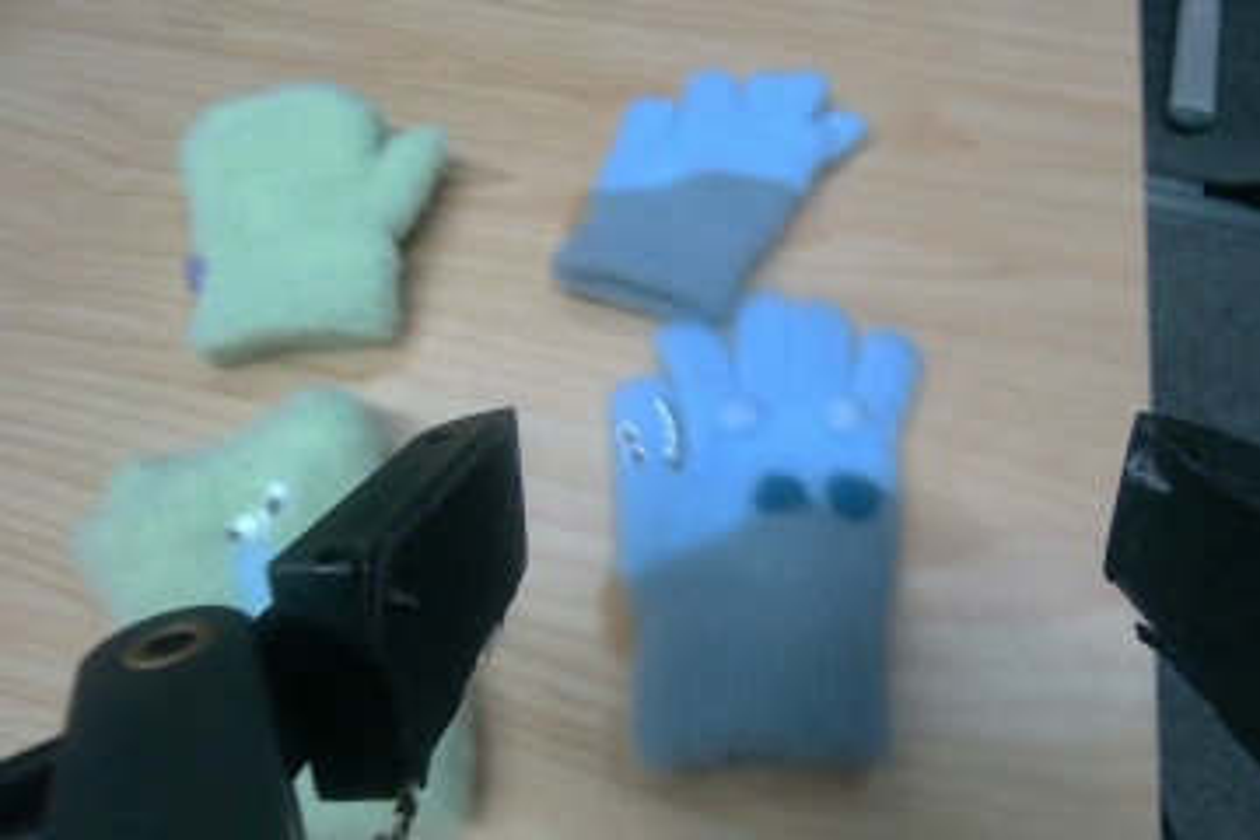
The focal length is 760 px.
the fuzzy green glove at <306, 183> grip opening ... 2.8in
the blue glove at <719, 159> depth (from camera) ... 10.4in
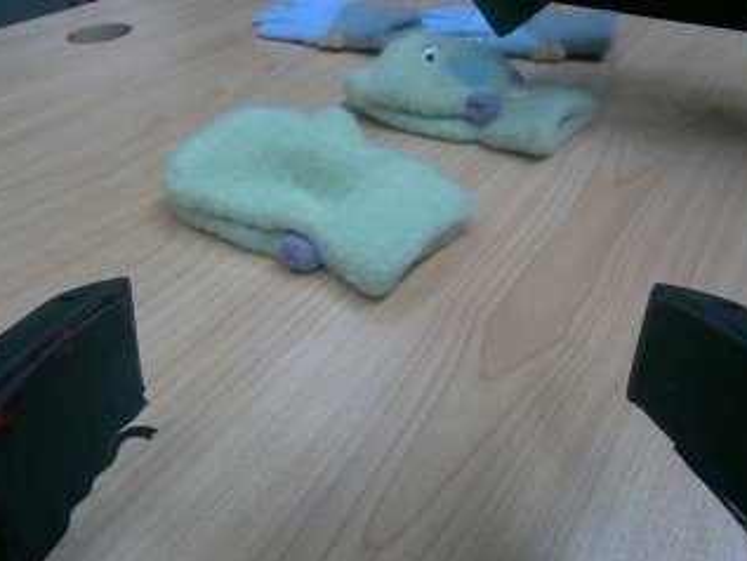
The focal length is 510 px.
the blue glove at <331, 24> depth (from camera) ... 14.1in
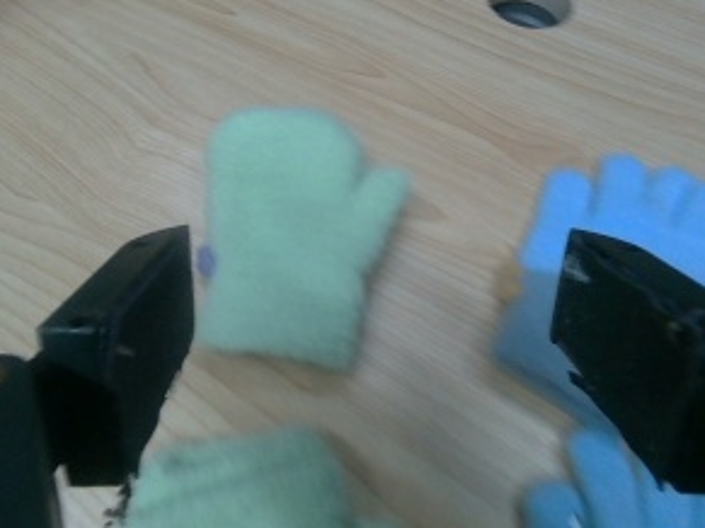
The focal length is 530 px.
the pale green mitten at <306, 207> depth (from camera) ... 8.4in
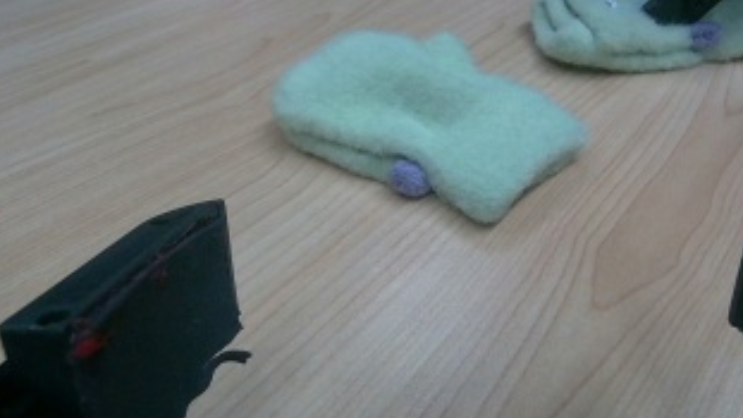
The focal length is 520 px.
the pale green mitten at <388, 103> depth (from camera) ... 7.7in
